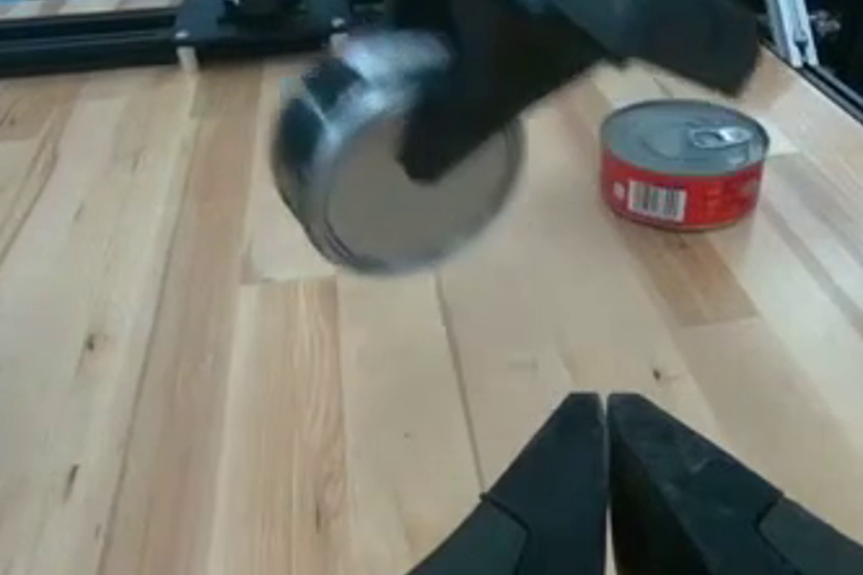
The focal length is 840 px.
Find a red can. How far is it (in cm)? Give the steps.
Location: (688, 148)
Opposite edges: (602, 165), (763, 165)
Apparent size = 763 - 602 = 161 px
Physical size: about 7.7 cm
Distance = focal length * physical size / apparent size = 840 * 7.7 / 161 = 40.2 cm
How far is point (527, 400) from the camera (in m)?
0.319
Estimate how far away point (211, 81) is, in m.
0.576
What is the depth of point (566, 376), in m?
0.328
